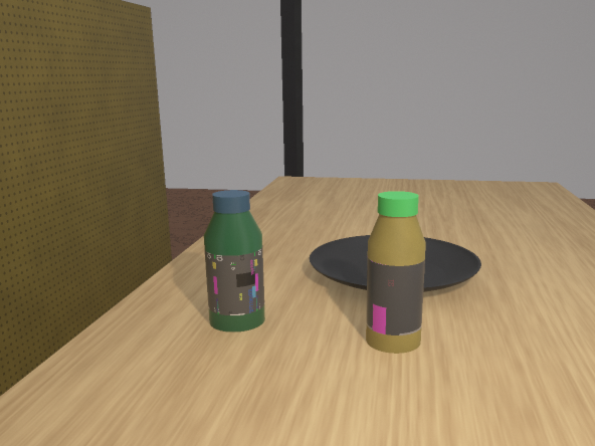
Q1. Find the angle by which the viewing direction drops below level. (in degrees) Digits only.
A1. 15

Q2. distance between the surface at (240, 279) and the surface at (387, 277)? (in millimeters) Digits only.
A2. 121

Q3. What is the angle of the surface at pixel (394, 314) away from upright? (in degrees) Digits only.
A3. 0

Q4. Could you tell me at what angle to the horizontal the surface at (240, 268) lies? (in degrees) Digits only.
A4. 90

